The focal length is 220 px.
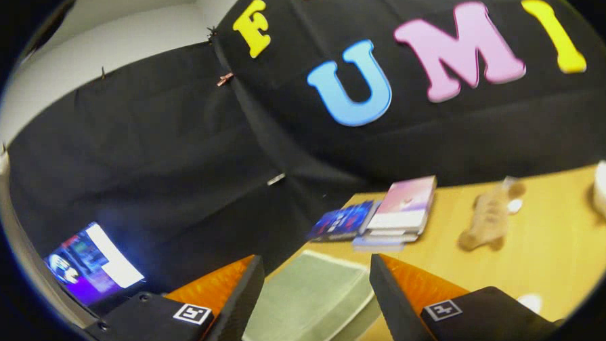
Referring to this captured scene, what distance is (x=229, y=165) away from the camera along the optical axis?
1.123 metres

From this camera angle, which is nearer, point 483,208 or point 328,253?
point 483,208

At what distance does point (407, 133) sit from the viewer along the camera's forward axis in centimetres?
72.8

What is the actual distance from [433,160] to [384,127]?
0.757ft

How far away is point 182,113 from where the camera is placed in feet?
3.389

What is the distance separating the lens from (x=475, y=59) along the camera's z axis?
0.426 metres

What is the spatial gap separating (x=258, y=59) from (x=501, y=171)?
122.3cm

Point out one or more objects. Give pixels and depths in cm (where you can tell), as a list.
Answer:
- screen (92, 262)
- pale grey-green storage box (309, 307)
- book (342, 222): 71.8 cm
- beige-tan plush toy (488, 219): 36.9 cm
- light wooden table (556, 256)

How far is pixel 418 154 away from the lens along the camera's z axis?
73.8 cm

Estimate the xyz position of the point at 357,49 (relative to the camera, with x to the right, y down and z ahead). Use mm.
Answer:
(186, -500, 670)

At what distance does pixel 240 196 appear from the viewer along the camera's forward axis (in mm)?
1109

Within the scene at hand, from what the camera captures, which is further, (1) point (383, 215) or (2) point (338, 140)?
(2) point (338, 140)

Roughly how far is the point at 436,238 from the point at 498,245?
7.39 inches

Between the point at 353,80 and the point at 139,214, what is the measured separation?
1.122m

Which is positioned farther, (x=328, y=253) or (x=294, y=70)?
(x=294, y=70)

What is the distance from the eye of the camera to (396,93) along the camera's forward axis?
2.208 ft

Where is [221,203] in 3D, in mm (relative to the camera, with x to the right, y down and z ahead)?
(-406, 188, 1045)

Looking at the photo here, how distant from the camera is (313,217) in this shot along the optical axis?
121.5 centimetres
